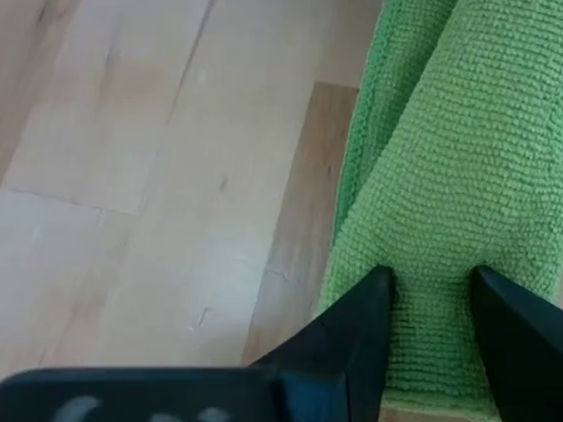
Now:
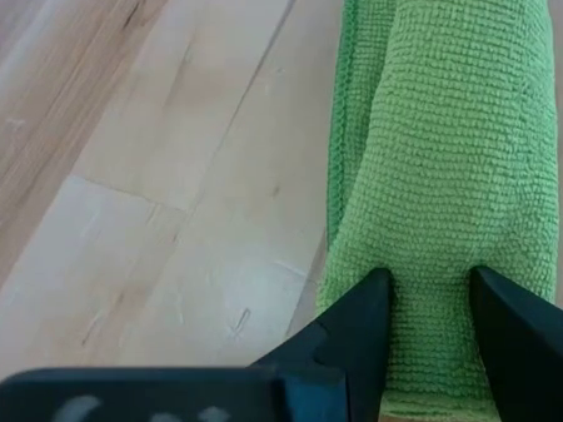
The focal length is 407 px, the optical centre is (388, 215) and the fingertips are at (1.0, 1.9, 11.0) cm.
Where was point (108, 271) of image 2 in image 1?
[60, 280]
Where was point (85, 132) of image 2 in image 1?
[12, 137]
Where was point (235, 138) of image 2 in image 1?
[176, 134]
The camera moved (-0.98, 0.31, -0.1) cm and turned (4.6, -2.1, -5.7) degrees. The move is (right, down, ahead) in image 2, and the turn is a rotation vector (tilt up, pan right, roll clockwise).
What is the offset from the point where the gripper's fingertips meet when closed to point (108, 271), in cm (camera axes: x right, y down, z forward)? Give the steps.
In image 1: (60, 280)
Lens distortion: small
Corrected for the turn = (60, 280) rotated by (-4.6, 2.1, 5.7) degrees = (74, 280)
Disparity in x = 74 - 108 = -34 px
Pixels from centre = 74 - 388 = -314 px
Depth = (focal length * move right - pixels from centre * move ahead) / disparity = (407 * (-0.98) - (-314) * (-0.1)) / (-34) = (-398.86 - 31.4) / (-34) = -430.26 / (-34) = 12.7 cm
Right of the camera = (x - centre x) * depth / focal length = (108 - 388) * 12.7 / 407 = -8.7 cm
Down from the camera = (y - centre y) * depth / focal length = (271 - 215) * 12.7 / 407 = 1.7 cm
Offset = (right, down, depth) - fingertips = (-8.7, 1.7, 12.7) - (1.0, 1.9, 11.0) = (-9.7, -0.2, 1.7) cm
Between the fingers? no
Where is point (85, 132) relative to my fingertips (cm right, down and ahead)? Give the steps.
In image 1: (12, 137)
Lens distortion: small
Corrected for the turn = (12, 137) rotated by (-4.6, 2.1, 5.7) degrees = (52, 138)
Disparity in x = 52 - 85 = -33 px
Pixels from centre = 52 - 388 = -336 px
Depth = (focal length * move right - pixels from centre * move ahead) / disparity = (407 * (-0.98) - (-336) * (-0.1)) / (-33) = (-398.86 - 33.6) / (-33) = -432.46 / (-33) = 13.1 cm
Right of the camera ~ -9.9 cm
Down from the camera ~ -2.7 cm
Offset = (right, down, depth) - fingertips = (-9.9, -2.7, 13.1) - (1.0, 1.9, 11.0) = (-10.9, -4.6, 2.1) cm
Between the fingers? no
